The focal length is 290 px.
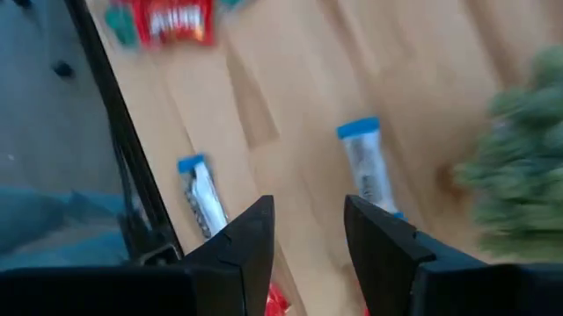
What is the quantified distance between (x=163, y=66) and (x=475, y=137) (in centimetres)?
28.8

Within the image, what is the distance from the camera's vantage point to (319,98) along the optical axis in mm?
252

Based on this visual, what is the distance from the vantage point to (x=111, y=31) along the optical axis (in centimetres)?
27.7

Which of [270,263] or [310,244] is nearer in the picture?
[270,263]

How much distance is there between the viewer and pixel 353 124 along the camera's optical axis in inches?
9.33

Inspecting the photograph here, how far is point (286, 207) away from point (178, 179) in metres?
0.110

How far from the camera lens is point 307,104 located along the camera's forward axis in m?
0.254

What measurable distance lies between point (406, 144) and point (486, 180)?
9.2cm

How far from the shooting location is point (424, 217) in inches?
9.44

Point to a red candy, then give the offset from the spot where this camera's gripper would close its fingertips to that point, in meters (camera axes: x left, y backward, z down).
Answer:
(171,20), offset (0.114, -0.146, -0.142)

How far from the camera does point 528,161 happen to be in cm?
13.6

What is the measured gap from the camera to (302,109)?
0.255 meters

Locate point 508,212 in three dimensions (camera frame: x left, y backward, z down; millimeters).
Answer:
(-113, -145, 28)

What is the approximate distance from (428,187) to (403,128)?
0.054m

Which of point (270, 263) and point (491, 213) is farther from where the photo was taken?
point (491, 213)

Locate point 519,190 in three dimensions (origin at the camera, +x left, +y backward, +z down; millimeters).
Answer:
(-112, -136, 15)

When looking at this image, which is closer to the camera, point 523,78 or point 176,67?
point 523,78

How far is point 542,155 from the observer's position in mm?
134
